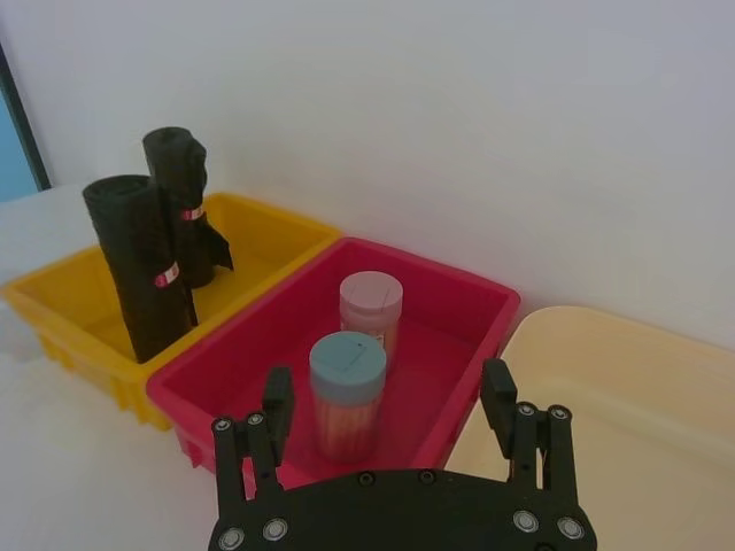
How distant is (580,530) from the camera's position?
0.312ft

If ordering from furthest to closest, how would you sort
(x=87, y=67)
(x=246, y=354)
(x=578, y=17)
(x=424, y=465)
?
(x=87, y=67) > (x=246, y=354) > (x=578, y=17) > (x=424, y=465)

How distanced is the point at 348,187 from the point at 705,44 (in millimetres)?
287

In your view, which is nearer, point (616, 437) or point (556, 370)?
point (616, 437)

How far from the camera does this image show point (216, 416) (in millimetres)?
340

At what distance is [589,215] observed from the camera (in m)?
0.334

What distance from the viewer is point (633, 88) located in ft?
0.932

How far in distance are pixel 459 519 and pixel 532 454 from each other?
4.9 centimetres

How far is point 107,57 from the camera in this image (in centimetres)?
54.7

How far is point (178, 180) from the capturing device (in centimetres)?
40.5

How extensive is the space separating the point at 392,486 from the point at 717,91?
0.298 metres

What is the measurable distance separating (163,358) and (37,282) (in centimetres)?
16.6

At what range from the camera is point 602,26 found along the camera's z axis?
10.94 inches

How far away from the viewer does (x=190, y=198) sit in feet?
1.378

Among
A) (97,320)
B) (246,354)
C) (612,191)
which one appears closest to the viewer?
(612,191)

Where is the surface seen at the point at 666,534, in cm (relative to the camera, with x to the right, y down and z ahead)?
(19.1, 16.6, 28.8)

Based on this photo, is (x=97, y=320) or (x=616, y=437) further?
(x=97, y=320)

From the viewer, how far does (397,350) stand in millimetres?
410

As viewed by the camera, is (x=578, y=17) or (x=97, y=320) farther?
(x=97, y=320)

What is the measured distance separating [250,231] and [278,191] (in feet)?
0.187

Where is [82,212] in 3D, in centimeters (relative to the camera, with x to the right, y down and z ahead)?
(-38.4, -8.4, 59.8)

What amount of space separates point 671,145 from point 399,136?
0.200 m

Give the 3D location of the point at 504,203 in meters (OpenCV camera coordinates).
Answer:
(0.110, -0.059, 0.366)
